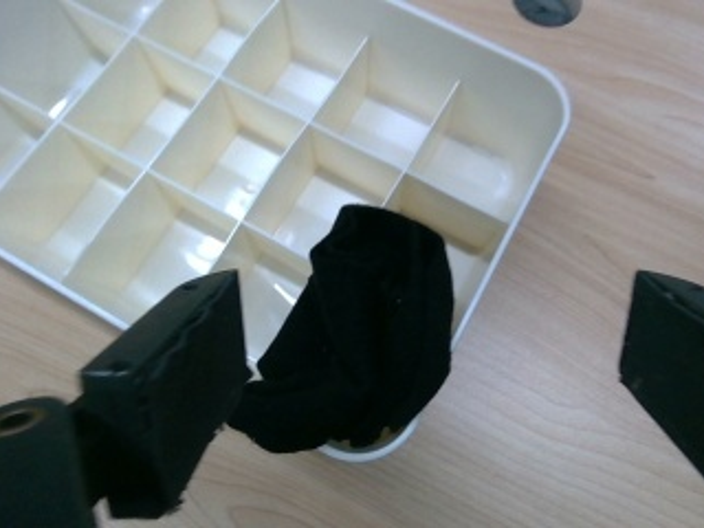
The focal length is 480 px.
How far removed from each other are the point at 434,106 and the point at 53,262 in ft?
0.78

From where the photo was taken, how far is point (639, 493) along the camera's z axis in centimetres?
23.5

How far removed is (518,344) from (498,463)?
0.209 feet

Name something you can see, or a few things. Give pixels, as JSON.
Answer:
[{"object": "black sock", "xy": [361, 331]}]

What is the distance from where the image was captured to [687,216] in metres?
0.27

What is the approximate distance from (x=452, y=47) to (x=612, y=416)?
21.2 cm

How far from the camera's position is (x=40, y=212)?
0.28 meters

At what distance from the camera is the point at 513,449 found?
245 millimetres

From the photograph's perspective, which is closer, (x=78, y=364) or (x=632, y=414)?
(x=632, y=414)

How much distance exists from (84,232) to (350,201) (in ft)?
0.51

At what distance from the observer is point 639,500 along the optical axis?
234mm

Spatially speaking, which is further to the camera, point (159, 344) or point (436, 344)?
point (436, 344)

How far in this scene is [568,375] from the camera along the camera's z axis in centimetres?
25.3

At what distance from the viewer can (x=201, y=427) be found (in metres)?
0.08

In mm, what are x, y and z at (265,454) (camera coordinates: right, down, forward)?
(-45, 99, 254)

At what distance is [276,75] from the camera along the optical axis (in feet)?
1.02

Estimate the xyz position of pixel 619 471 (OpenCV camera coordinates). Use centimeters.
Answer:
(14.0, 10.9, 23.8)

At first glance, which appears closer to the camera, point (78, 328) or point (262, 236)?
point (262, 236)
